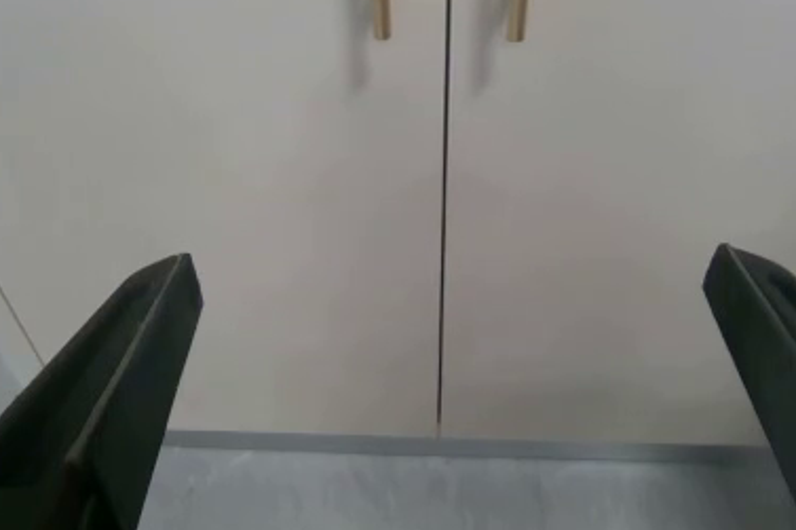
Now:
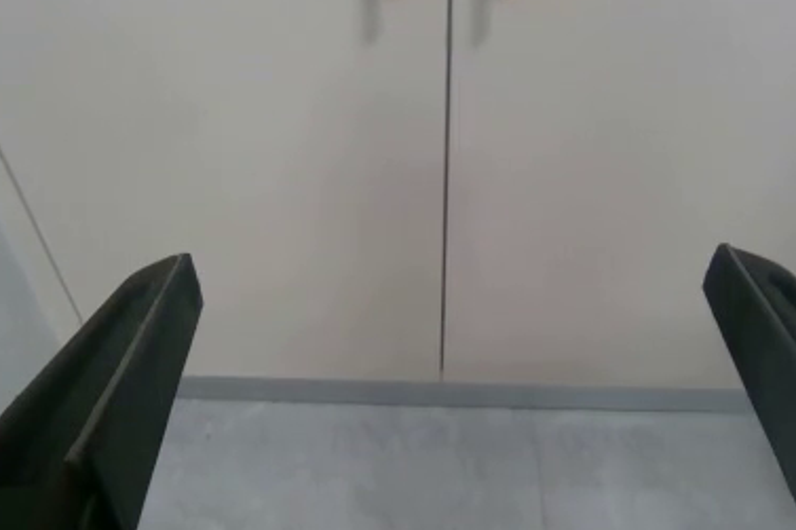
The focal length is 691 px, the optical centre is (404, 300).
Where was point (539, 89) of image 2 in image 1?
[548, 138]
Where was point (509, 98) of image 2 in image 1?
[515, 147]
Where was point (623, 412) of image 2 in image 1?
[633, 462]
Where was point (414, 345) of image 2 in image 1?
[410, 401]
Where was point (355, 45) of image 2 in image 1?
[341, 90]
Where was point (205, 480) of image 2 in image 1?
out of view
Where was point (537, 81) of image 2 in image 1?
[546, 129]
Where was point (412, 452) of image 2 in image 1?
[408, 508]
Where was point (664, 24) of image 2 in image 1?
[690, 68]
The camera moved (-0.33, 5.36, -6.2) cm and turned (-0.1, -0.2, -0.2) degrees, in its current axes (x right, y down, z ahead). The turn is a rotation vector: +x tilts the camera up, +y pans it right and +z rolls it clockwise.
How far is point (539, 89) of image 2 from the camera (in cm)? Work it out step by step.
Same point in image 1: (548, 138)
Lens distortion: small
Corrected for the turn = (548, 138) rotated by (0.1, 0.2, 0.2) degrees = (551, 137)
Parallax in y = 137 − 89 = 48 px
Pixels from centre = 137 − 300 = -163 px
Depth = (focal length × move down − pixels from centre × move ahead) / parallax = (691 × 5.36 − (-163) × (-6.2)) / 48 = (3703.76 − 1010.6) / 48 = 2693.16 / 48 = 56.1 cm
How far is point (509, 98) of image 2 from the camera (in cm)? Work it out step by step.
Same point in image 1: (515, 147)
Lens distortion: small
Corrected for the turn = (515, 147) rotated by (0.1, 0.2, 0.2) degrees = (518, 146)
Parallax in y = 146 − 98 = 48 px
Pixels from centre = 146 − 300 = -154 px
Depth = (focal length × move down − pixels from centre × move ahead) / parallax = (691 × 5.36 − (-154) × (-6.2)) / 48 = (3703.76 − 954.8) / 48 = 2748.96 / 48 = 57.3 cm
